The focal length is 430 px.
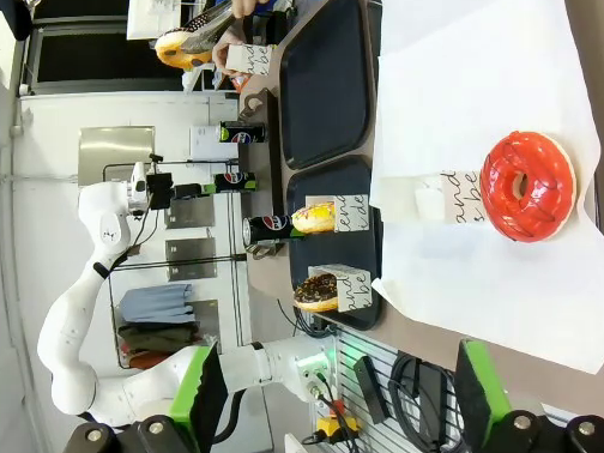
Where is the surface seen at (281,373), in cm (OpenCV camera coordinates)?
(-6.0, 40.0, 113.9)

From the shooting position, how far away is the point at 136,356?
4.452 meters

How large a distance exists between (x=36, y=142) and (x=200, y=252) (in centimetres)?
229.8

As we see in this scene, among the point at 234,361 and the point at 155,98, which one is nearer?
the point at 234,361

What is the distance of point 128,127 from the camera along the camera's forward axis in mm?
4524

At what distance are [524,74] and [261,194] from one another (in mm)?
823

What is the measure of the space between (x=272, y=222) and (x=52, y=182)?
14.316 ft

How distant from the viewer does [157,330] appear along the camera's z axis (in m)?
4.541

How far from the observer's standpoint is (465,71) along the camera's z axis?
1.322 ft

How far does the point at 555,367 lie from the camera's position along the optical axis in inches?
12.98

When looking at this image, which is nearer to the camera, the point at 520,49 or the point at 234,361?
the point at 520,49

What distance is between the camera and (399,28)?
1.619ft

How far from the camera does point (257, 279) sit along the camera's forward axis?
1.182 metres

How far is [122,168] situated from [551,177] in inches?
187.58

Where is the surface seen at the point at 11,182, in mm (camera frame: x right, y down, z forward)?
(-3234, -487, 4052)

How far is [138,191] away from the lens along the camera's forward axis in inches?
38.37

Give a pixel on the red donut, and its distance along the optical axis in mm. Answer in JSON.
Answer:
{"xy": [526, 187], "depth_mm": 312}
